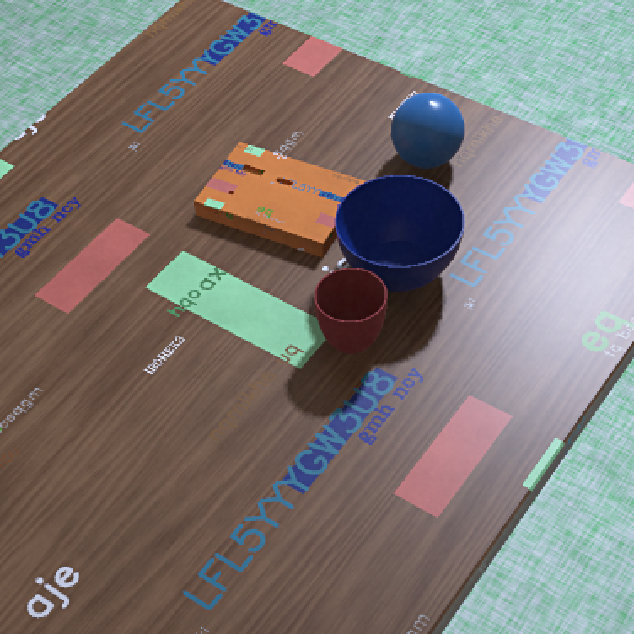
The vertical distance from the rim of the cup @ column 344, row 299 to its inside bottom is 4.5 centimetres.
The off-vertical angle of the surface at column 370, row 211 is 23°.
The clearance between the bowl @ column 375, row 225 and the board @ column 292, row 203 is 1.9 centimetres.
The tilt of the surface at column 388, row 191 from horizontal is 79°.
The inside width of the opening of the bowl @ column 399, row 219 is 10.4 centimetres.
